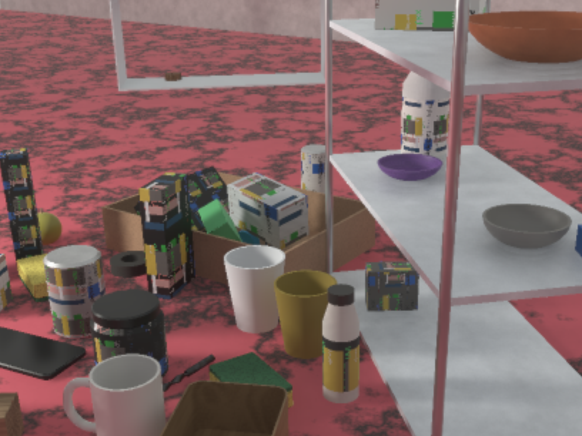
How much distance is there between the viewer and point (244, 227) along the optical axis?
128.4 centimetres

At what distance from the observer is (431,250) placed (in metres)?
0.804

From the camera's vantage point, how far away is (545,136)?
78.93 inches

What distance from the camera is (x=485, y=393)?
2.917 ft

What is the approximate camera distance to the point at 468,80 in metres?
0.652

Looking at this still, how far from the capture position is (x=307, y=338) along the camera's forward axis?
97.3 centimetres

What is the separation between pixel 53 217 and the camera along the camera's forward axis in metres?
1.361

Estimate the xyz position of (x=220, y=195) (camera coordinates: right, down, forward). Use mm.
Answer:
(-123, -38, 1375)

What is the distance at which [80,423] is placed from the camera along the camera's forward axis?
81.9 centimetres

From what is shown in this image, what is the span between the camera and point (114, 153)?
1934 millimetres

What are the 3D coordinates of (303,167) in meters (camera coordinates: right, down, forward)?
(0.022, -0.091, 1.429)
